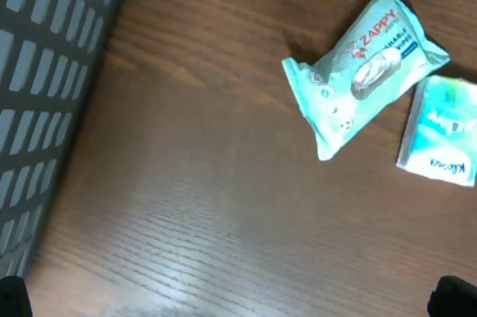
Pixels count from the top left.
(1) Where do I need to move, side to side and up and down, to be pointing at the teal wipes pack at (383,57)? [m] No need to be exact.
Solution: 0.11m to the right, then 0.00m up.
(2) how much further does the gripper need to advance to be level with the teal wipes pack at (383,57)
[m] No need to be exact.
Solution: About 0.23m.
